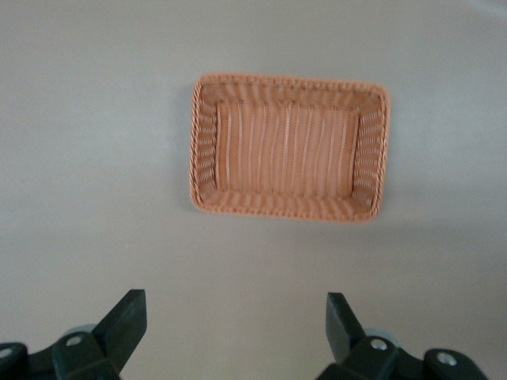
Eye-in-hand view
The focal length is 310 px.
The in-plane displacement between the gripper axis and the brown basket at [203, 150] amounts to 3.4 in left and 4.1 in up.
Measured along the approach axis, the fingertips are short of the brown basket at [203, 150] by 16.3 in.
